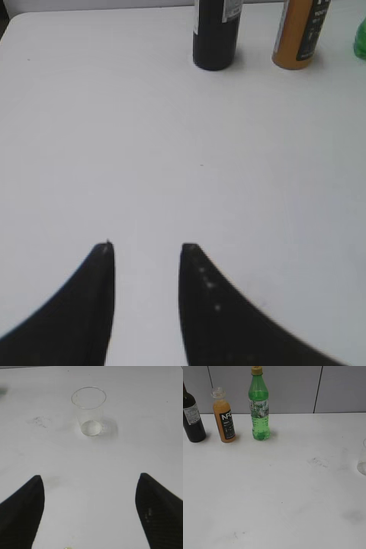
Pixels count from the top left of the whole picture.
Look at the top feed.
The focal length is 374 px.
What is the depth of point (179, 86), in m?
0.508
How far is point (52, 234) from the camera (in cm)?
37.1
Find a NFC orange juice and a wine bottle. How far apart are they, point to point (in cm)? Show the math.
NFC orange juice: pixel (302, 34), depth ≈ 47.3 cm
Wine bottle: pixel (217, 34), depth ≈ 48.4 cm
Gap in the image plane ≈ 10.4 cm
Depth gap = 48.4 - 47.3 = 1.1 cm
Straight-line distance = √(gap in the image plane² + depth gap²) = √(10.4² + 1.1²) = 10.5 cm
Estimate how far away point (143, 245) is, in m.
0.357
